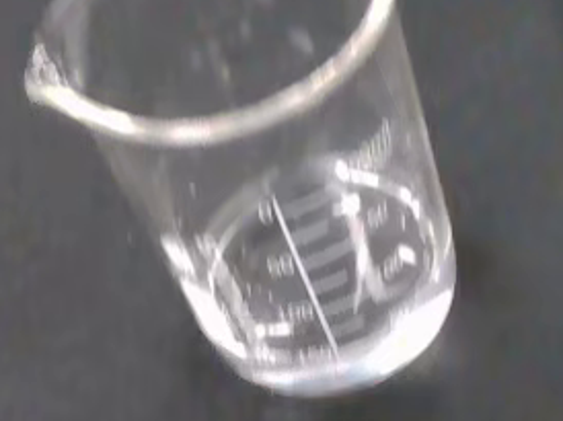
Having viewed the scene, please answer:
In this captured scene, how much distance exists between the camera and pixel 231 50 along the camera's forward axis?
28.2 cm

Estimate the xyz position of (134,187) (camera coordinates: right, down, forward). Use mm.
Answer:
(-30, -5, 255)

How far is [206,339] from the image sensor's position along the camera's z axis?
31.6 cm

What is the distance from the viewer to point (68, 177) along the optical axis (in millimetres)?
367

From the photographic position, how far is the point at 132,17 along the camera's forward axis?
0.269m

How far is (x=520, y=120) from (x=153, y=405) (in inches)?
4.75

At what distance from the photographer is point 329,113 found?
0.238 m

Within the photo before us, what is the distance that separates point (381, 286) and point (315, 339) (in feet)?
0.063

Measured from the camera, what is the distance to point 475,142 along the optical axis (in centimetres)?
33.4

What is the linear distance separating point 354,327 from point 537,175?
0.232ft

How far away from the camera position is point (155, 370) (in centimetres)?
31.4

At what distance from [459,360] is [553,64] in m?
0.094

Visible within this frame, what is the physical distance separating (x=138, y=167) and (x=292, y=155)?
3.0cm

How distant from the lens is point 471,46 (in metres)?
0.356

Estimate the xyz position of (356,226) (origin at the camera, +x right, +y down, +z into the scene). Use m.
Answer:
(0.016, 0.003, 0.263)

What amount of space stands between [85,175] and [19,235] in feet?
0.086

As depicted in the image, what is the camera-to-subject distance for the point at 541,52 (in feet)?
1.141

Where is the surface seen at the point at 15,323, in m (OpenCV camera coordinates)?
(-0.072, 0.031, 0.337)
